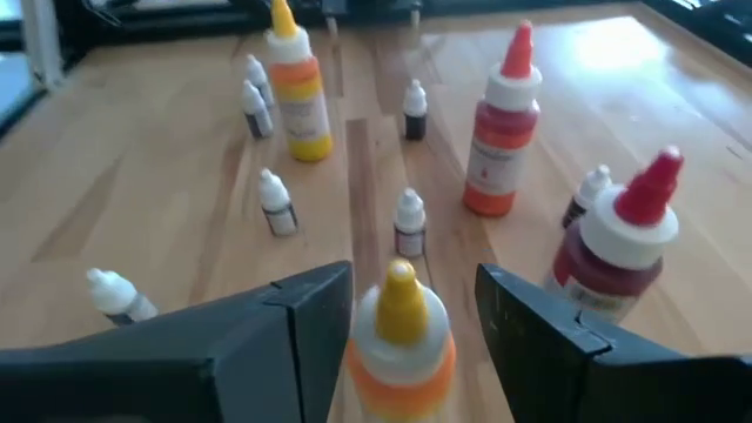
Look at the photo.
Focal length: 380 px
The yellow-capped bottle located at <401, 353> appears at a camera distance of 101mm.
Seen from the wrist camera, the yellow-capped bottle located at <401, 353> is offset from the fingertips by 6mm to the left.
For alignment with the tall yellow bottle located at <294, 71>, the direction of travel is left.
Only counting the approach direction, the tall yellow bottle located at <294, 71> is forward of the fingertip plane by 178mm.
Distance from the claw tips to the red-capped bottle located at <508, 111> is estimated at 132mm.
